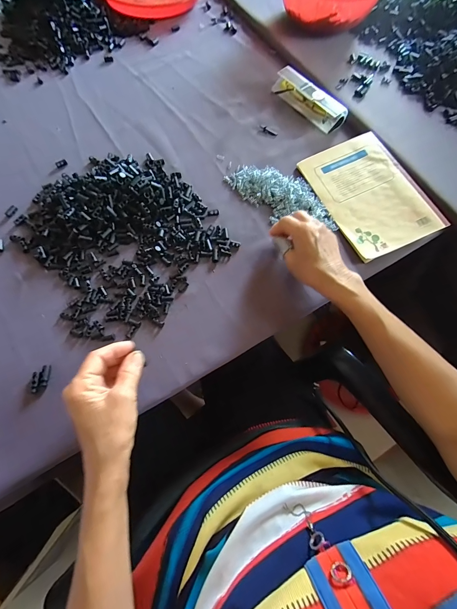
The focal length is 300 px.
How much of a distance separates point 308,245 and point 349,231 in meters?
0.133

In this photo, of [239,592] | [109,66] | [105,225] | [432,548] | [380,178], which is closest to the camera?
[432,548]

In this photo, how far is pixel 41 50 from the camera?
0.591 meters

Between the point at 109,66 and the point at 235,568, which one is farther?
the point at 109,66

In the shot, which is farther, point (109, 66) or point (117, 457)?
point (109, 66)

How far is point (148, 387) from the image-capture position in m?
0.361

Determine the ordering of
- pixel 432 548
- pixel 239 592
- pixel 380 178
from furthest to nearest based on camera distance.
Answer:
pixel 380 178, pixel 239 592, pixel 432 548

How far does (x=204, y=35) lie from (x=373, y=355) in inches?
30.15

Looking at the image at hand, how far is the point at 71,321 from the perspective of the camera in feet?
1.284

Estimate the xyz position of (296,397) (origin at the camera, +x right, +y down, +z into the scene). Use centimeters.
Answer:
(11.4, 15.3, 50.8)

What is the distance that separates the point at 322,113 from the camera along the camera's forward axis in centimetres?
53.4

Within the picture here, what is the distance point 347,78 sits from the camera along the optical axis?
0.574 metres

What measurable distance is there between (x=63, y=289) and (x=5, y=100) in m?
0.444

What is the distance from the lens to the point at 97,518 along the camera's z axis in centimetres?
25.6

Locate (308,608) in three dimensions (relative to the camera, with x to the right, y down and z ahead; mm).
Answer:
(56, 210, 218)

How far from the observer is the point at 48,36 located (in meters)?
0.588

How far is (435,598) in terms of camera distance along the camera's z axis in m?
0.197

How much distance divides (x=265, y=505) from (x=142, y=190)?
425 millimetres

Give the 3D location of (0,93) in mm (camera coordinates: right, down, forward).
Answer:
(-441, -409, 556)

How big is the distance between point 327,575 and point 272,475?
100 millimetres

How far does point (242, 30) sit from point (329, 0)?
0.639ft

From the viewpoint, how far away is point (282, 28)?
0.664 metres

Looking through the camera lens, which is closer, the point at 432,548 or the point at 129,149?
the point at 432,548
